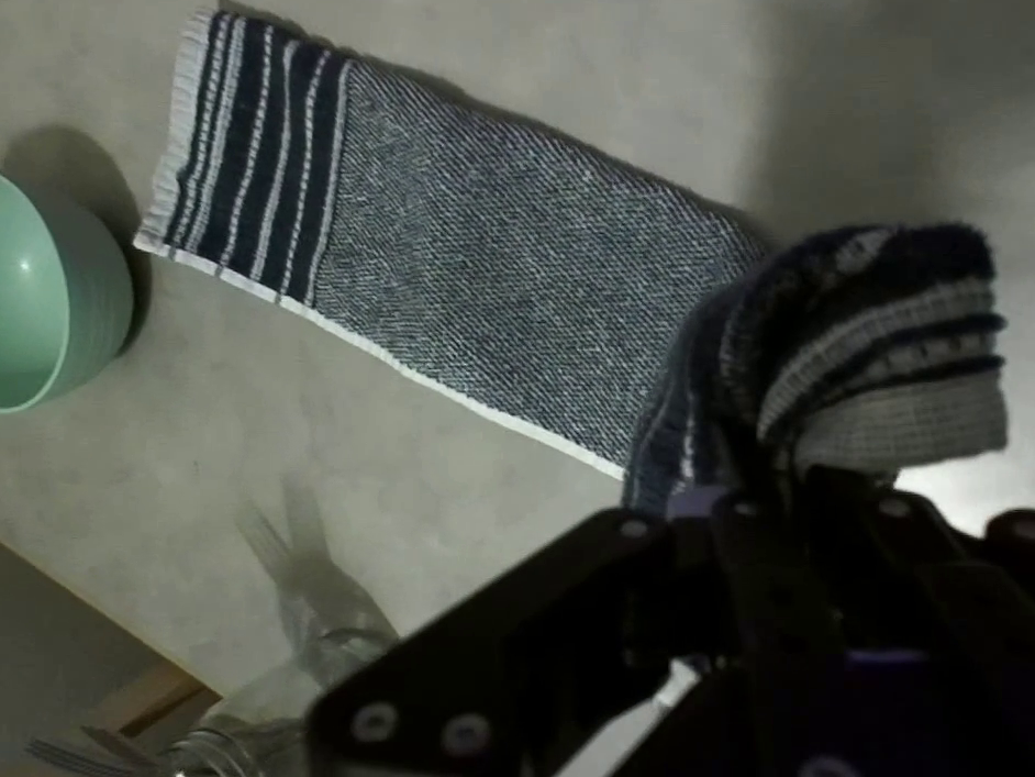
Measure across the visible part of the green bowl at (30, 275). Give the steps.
True size ≈ 14.2 cm
Edge pixels: (31, 188), (31, 406)
Apparent size = 406 - 188 = 218 px
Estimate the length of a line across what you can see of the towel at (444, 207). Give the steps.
True size ≈ 15.0 cm
Edge pixels: (376, 354), (487, 115)
Apparent size = √((487 - 376)² + (354 - 115)²) = 264 px
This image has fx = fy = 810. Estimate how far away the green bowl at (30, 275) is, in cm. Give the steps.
Depth = focal length · true size / apparent size = 810 · 14.2 / 218 = 52.8 cm
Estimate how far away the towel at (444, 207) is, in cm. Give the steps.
Depth = focal length · true size / apparent size = 810 · 15.0 / 264 = 46.0 cm
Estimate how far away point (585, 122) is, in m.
0.419
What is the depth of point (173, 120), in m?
0.471
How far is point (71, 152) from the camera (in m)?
0.554
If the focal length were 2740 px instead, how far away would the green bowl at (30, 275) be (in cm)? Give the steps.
Depth = focal length · true size / apparent size = 2740 · 14.2 / 218 = 178.5 cm
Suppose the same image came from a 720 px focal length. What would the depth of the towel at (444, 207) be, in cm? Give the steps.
Depth = focal length · true size / apparent size = 720 · 15.0 / 264 = 40.9 cm
